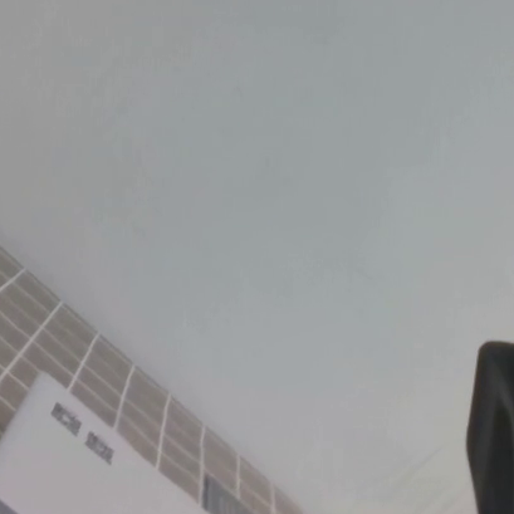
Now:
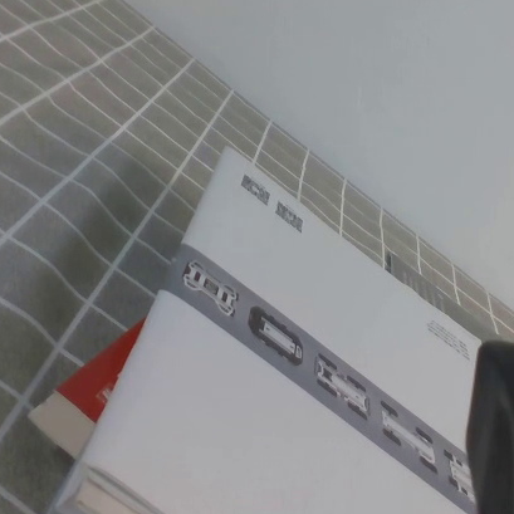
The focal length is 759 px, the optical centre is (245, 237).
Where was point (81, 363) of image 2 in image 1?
out of view
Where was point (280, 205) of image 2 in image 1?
[91, 435]
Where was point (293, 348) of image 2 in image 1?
out of view
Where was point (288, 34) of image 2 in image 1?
[120, 253]
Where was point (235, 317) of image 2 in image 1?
out of view
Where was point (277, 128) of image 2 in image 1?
[103, 342]
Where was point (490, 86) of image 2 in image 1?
[305, 313]
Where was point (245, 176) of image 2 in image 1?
[57, 404]
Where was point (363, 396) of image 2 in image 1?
out of view
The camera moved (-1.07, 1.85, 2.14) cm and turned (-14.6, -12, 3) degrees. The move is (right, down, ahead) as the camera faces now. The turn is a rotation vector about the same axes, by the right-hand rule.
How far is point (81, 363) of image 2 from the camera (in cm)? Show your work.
Same point in image 1: out of view, so can't triangulate
Estimated depth ≈ 31.9 cm
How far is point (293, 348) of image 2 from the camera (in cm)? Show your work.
Same point in image 1: out of view, so can't triangulate
Estimated depth ≈ 32.8 cm
